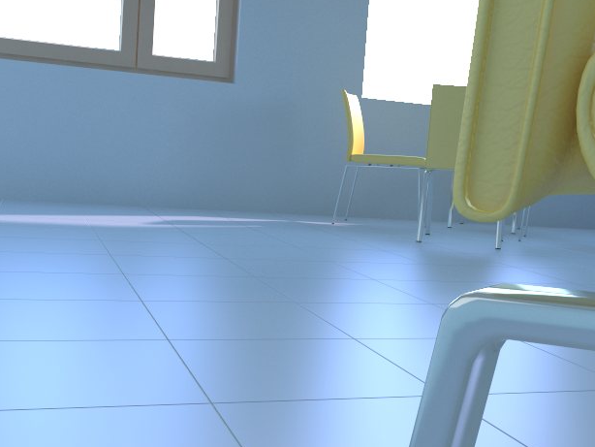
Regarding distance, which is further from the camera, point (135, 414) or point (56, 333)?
point (56, 333)

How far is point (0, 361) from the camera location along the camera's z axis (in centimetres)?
133

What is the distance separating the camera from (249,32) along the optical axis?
4.86 m

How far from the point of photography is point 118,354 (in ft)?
4.64

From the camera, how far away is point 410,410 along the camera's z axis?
1.18 m

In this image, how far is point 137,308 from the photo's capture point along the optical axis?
1814 mm

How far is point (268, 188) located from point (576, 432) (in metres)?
3.92

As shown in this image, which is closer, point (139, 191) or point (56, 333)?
point (56, 333)

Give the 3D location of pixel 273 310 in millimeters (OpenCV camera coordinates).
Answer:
(-51, 191, 1888)

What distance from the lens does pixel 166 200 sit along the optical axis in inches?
190

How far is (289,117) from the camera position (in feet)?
16.3

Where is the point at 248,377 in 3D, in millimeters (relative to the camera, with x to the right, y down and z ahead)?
(-74, 234, 1313)

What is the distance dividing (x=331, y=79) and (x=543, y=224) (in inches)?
67.6

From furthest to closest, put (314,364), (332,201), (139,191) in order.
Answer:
(332,201)
(139,191)
(314,364)

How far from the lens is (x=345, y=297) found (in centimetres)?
213

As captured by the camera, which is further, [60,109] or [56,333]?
[60,109]

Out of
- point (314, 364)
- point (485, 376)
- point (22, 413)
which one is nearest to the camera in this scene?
point (485, 376)

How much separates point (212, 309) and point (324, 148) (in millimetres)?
3271

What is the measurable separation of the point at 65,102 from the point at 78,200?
0.51 m

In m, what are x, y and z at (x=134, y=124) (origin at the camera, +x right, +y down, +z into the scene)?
(-0.87, -0.53, 4.73)

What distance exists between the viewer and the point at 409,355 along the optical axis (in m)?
1.53

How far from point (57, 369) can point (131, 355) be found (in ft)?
0.47

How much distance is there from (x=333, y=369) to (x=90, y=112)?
356 cm
